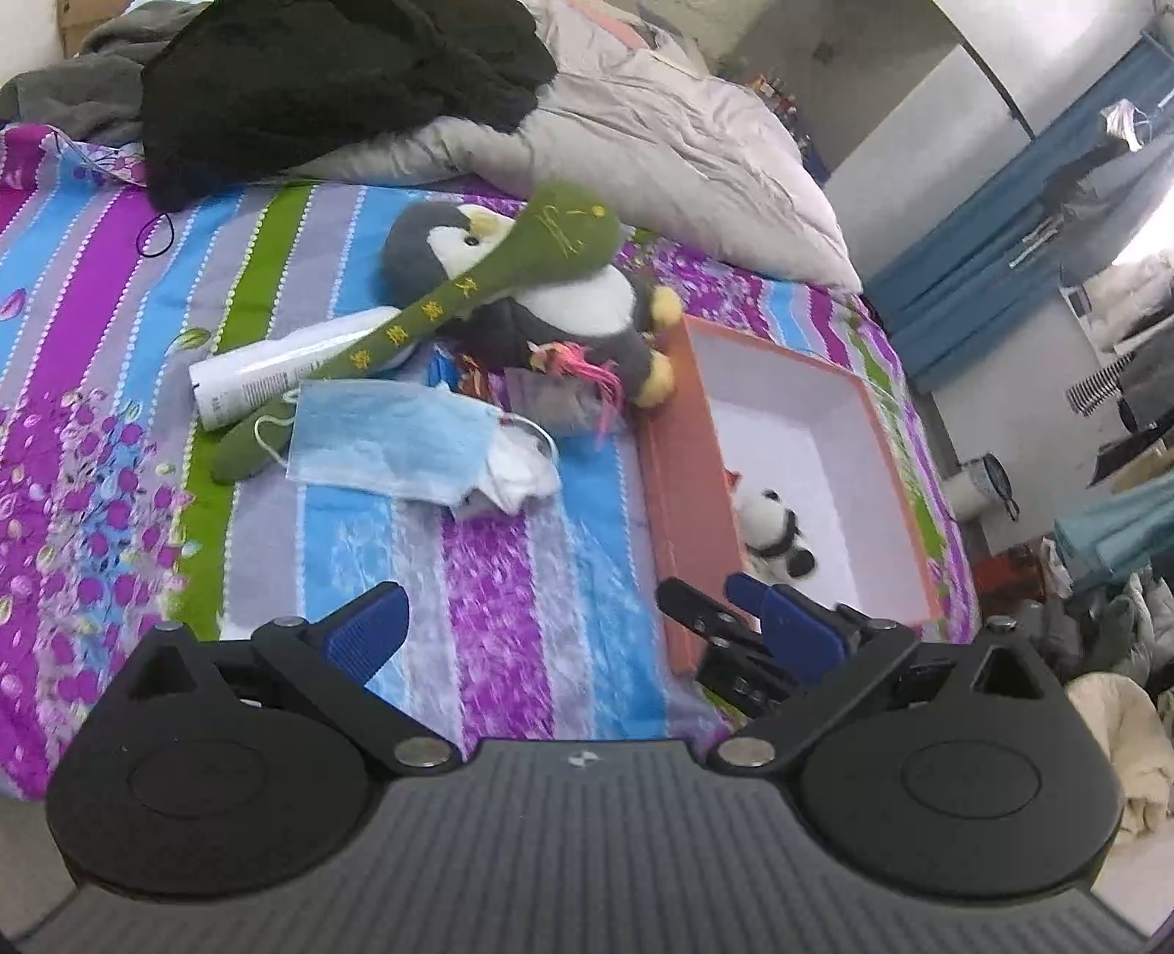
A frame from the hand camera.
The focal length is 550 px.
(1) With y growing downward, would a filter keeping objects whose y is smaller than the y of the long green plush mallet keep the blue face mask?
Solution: no
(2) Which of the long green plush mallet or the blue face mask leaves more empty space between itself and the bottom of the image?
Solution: the long green plush mallet
